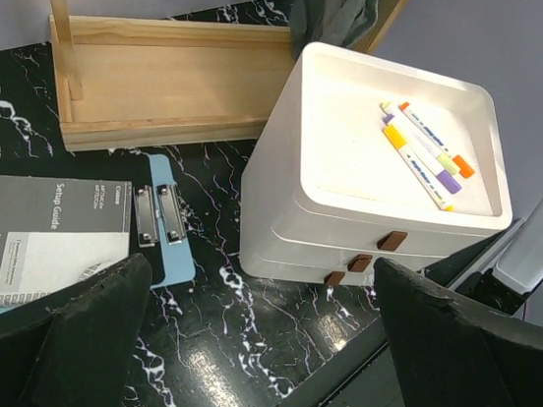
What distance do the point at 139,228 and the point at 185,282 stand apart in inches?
4.13

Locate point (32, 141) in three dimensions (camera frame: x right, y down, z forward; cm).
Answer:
(-36.2, -9.5, 57.6)

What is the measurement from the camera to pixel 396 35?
34.38 inches

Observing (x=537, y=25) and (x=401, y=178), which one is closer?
(x=401, y=178)

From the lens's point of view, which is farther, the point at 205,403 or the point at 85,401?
the point at 205,403

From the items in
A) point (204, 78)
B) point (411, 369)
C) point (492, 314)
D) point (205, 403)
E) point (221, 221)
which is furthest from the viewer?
point (204, 78)

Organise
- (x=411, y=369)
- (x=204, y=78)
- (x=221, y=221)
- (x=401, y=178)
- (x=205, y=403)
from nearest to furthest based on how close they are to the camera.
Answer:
(x=411, y=369) < (x=401, y=178) < (x=205, y=403) < (x=221, y=221) < (x=204, y=78)

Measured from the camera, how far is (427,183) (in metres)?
0.439

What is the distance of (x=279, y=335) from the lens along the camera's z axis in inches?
22.01

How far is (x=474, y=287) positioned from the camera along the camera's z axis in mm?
671

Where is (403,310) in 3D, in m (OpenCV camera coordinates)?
(0.041, 0.033, 0.119)

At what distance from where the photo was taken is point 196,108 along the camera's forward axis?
0.690 meters

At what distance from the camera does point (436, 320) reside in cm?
9.8

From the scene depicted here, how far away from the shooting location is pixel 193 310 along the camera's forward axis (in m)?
0.537

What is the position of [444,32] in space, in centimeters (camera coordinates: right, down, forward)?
(35.4, -35.0, 79.0)

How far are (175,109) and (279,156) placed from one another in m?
0.300

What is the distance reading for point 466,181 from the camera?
469 millimetres

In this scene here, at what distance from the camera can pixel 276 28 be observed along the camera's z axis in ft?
2.615

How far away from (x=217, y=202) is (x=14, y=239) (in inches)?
11.29

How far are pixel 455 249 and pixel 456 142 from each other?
0.138 meters

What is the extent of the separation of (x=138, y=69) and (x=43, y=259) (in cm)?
37.5

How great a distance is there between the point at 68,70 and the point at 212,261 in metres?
0.359

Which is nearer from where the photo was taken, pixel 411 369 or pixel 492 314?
pixel 492 314
